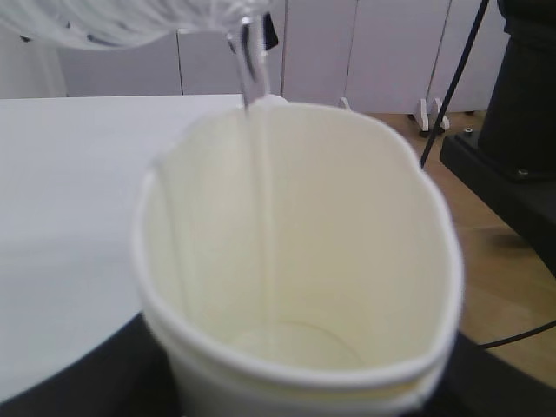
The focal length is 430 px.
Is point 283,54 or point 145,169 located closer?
point 145,169

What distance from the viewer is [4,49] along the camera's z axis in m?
1.106

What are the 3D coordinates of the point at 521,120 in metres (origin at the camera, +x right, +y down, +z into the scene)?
(0.169, -0.052, 0.300)

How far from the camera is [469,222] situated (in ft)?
4.894

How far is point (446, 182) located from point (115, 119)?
1.520 metres

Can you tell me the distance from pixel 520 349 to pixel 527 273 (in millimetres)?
318

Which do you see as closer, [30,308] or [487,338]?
[30,308]

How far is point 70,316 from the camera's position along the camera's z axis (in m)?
0.238

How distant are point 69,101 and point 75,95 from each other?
1.181 meters

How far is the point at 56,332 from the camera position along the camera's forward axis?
9.01 inches

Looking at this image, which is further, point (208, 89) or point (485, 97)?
point (485, 97)

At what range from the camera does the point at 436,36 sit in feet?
6.455

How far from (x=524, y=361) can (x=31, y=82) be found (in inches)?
59.34

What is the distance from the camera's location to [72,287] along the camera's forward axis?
0.255 m

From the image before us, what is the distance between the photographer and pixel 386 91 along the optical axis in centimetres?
205.2

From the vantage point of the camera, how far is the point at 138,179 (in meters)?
0.355

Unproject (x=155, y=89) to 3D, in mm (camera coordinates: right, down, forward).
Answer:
(-457, -389, 1596)
